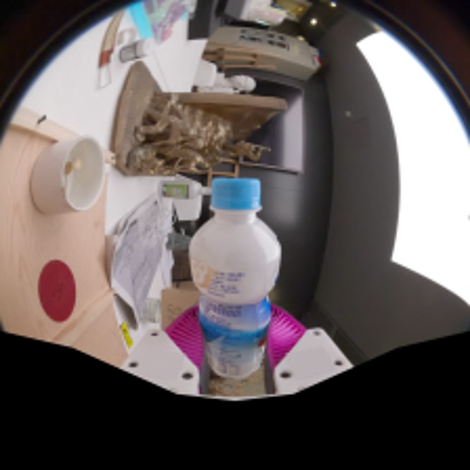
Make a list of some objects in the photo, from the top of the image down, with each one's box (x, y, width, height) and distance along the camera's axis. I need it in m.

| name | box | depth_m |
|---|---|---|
| bronze sculpture | [126, 92, 143, 84] | 0.345 |
| cardboard box | [162, 281, 39, 48] | 0.744 |

